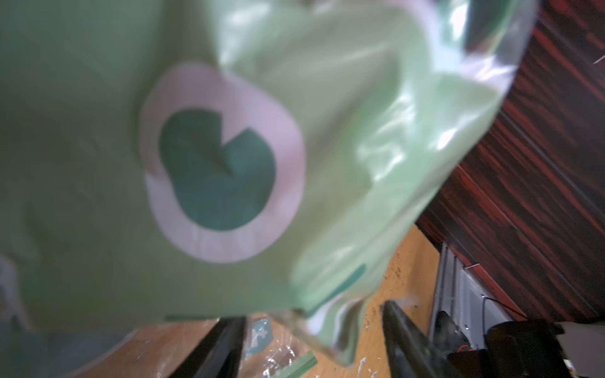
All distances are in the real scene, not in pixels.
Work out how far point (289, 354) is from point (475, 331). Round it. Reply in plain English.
Approximately 41 cm.

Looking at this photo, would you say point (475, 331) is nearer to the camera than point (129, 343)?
Nope.

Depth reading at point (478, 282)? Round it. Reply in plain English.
I'd estimate 53 cm.

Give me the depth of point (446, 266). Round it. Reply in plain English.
Roughly 50 cm from the viewpoint.

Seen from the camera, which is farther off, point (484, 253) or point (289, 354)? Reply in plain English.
Point (484, 253) is deeper.

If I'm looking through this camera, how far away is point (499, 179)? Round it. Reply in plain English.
It's 45 cm away.

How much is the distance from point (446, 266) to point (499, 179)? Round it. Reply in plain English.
Straight line: 21 cm.

